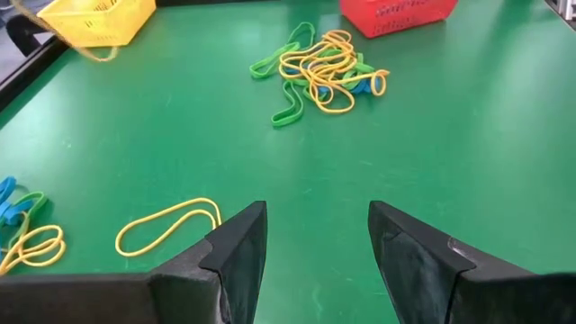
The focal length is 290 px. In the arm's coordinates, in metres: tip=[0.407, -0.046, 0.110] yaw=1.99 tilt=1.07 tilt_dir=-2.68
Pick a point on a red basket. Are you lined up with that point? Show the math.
Red basket: pixel (381, 17)
Where the gripper would land if it went straight down: (318, 303)
Error right in the picture ≈ 0.099 m
Error up in the picture ≈ 0.325 m
Picture right, in the arm's axes = (cos(yaw), sin(yaw)) = (cos(1.99), sin(1.99)) = (-0.407, 0.913)
Picture up, in the arm's axes = (-sin(yaw), cos(yaw)) = (-0.913, -0.407)
Move = error right × picture right + error up × picture up = 0.099 × (-0.407, 0.913) + 0.325 × (-0.913, -0.407) = (-0.337, -0.042) m
Target = tip + move = (0.407, -0.046) + (-0.337, -0.042) = (0.070, -0.088) m
Length of the move = √((-0.337)² + (-0.042)²) = 0.340 m
Lined up (within 0.02 m)? 0.340 ≥ 0.02, so no
